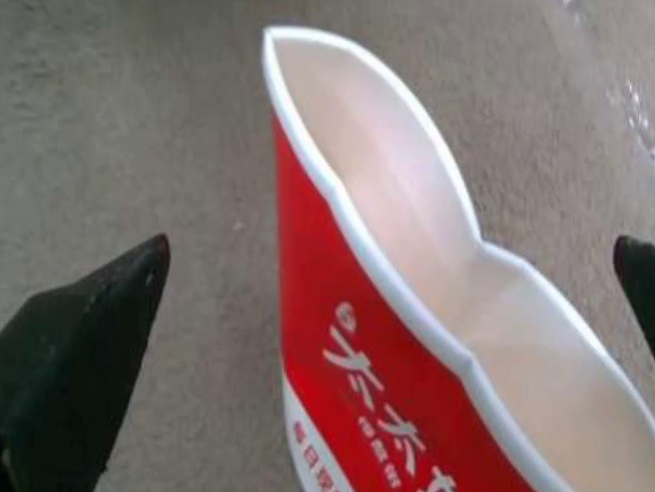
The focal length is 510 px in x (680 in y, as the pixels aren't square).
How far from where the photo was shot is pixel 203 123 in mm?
258

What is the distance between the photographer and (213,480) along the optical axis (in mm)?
201

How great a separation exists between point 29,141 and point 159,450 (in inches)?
5.12

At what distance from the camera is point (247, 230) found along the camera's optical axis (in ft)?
0.787

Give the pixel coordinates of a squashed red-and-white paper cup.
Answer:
(431, 355)

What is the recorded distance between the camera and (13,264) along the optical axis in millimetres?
224

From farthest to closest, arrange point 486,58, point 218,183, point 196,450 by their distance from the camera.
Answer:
point 486,58 → point 218,183 → point 196,450

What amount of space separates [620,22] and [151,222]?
30.7 centimetres

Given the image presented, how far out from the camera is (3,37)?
10.44 inches

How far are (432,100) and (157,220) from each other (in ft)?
0.501

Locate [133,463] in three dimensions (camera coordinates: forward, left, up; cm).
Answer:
(20.1, 7.5, -6.3)

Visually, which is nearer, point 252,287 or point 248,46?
point 252,287

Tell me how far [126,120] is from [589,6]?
29.0 centimetres

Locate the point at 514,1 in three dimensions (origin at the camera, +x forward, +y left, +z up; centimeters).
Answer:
(31.9, -11.9, 11.7)

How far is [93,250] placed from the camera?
0.230 meters

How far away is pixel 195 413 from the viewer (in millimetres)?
210

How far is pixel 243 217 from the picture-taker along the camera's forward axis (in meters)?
0.242

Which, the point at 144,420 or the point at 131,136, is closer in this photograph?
the point at 144,420
